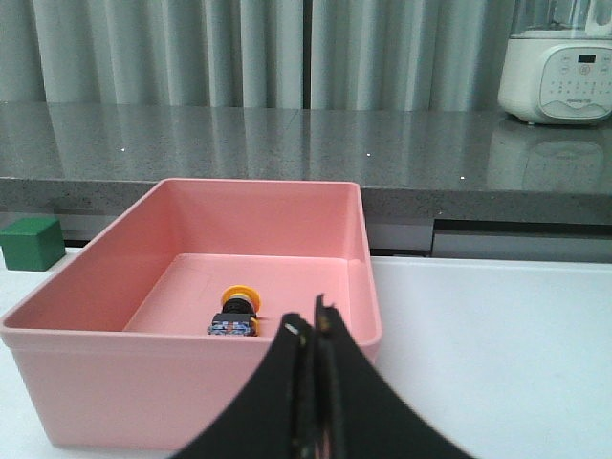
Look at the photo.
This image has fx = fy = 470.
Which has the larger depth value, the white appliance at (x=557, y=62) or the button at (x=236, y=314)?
the white appliance

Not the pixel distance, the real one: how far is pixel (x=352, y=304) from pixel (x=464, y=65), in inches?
34 inches

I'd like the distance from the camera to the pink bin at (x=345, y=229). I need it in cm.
58 centimetres

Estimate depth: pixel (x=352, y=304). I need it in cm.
46 centimetres

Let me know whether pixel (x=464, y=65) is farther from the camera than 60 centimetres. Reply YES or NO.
YES

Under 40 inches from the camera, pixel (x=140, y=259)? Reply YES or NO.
YES

